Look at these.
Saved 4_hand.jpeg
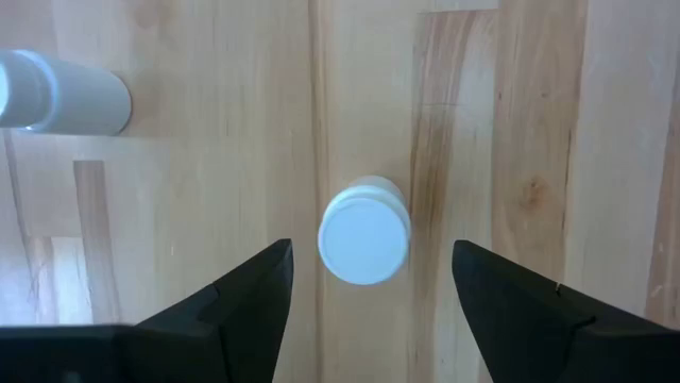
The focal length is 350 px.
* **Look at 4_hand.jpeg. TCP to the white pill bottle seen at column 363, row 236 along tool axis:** 2.6cm
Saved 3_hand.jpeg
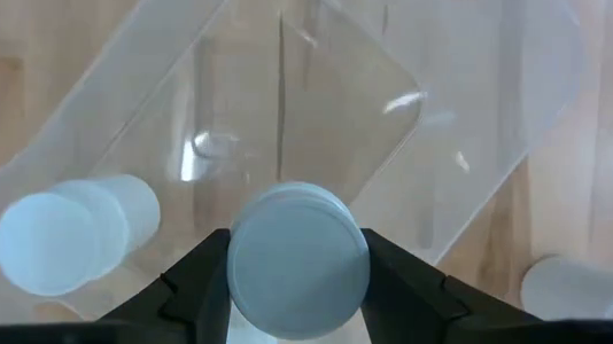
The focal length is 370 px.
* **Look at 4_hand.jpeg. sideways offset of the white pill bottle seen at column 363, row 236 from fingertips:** 0.2cm to the left
